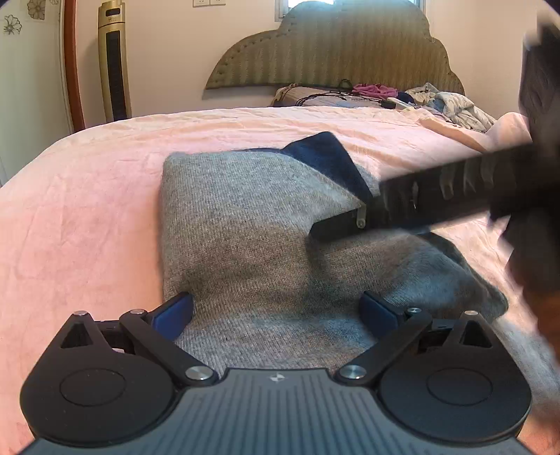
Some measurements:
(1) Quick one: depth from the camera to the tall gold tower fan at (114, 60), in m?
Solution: 0.77 meters
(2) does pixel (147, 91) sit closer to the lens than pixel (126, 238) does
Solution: No
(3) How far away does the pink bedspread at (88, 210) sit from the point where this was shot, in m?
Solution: 0.22 meters
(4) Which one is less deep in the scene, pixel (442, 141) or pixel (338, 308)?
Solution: Pixel (338, 308)
